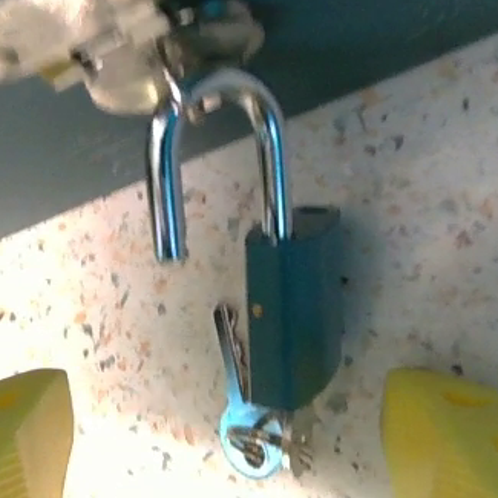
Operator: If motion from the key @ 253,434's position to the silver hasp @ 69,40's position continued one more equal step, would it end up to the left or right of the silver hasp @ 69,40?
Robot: left
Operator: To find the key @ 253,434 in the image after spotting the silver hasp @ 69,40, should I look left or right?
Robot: right
